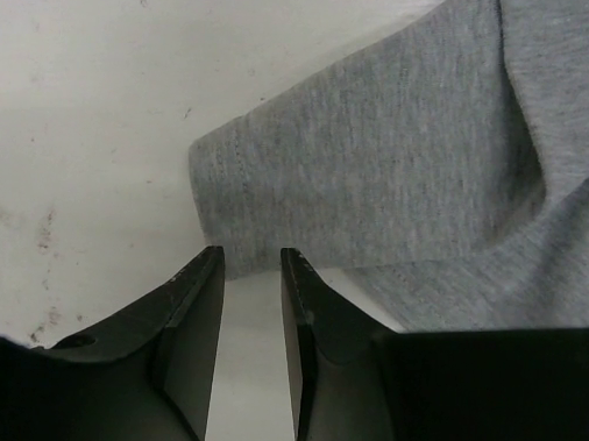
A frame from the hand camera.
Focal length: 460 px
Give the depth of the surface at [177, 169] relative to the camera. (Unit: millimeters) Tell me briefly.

In camera coordinates, the surface at [177, 169] has a depth of 176 millimeters.

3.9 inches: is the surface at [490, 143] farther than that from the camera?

yes

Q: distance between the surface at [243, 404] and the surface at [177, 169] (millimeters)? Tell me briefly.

distance from the surface at [243, 404] to the surface at [177, 169] is roughly 100 millimeters

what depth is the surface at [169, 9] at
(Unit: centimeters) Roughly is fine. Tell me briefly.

The surface at [169, 9] is at a depth of 17 centimeters.

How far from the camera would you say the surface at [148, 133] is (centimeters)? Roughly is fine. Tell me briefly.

The distance from the camera to the surface at [148, 133] is 18 centimeters.

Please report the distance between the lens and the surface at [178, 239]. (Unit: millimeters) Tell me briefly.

From the viewpoint of this photo, the surface at [178, 239] is 180 millimeters away.

